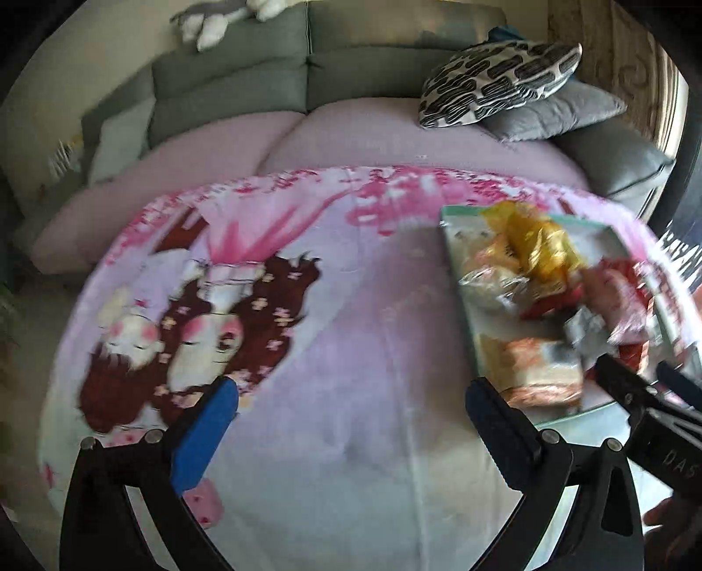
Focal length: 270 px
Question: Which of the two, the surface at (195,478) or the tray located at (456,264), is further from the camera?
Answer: tray located at (456,264)

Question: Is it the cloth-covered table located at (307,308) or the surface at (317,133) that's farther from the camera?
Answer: surface at (317,133)

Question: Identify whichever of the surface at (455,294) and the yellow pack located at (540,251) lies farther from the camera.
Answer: surface at (455,294)

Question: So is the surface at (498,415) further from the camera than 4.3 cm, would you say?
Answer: yes

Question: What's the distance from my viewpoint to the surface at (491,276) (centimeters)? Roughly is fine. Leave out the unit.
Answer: 19

